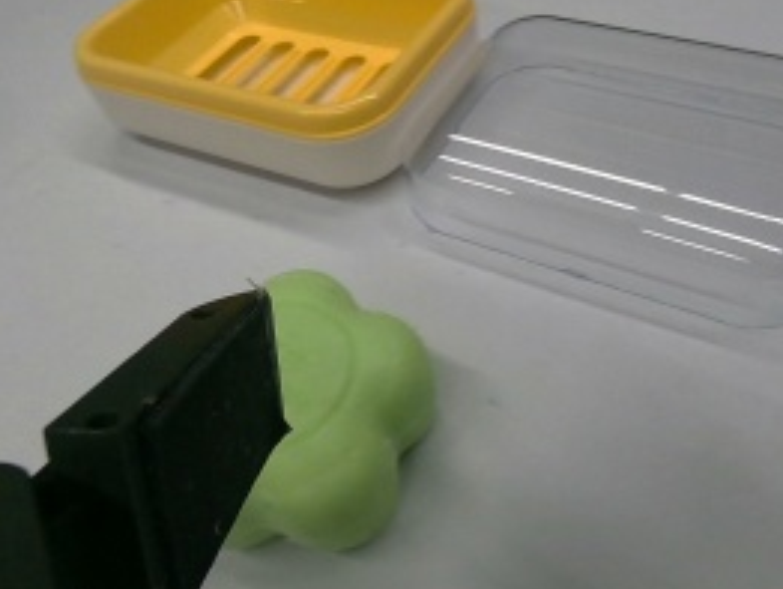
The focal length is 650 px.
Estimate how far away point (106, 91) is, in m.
0.224
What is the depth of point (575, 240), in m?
0.199
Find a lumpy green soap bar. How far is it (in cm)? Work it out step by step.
Position in the image: (357, 375)
Edges: (319, 547), (356, 307)
Size in the image = sqrt((356 - 319)**2 + (547 - 307)**2) = 243 px
True size ~ 5.1 cm
Depth = focal length * true size / size in the image = 650 * 5.1 / 243 = 13.6 cm
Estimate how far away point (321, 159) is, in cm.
20.3
